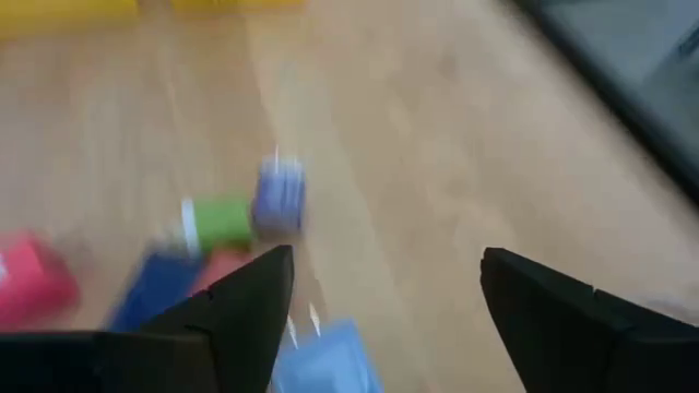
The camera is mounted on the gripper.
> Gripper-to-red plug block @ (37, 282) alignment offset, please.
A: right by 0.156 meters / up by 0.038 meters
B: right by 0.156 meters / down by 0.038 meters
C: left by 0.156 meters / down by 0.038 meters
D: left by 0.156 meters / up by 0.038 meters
C
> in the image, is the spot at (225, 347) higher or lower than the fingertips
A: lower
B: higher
A
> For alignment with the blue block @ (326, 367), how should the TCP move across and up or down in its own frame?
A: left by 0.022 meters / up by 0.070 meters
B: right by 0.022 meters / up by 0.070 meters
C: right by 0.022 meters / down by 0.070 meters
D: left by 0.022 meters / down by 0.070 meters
D
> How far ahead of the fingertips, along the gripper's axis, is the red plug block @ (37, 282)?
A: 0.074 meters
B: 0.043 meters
B
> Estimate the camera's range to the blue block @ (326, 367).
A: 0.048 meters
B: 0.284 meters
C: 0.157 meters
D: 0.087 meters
C
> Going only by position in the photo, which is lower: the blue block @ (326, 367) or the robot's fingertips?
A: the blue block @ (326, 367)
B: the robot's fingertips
A
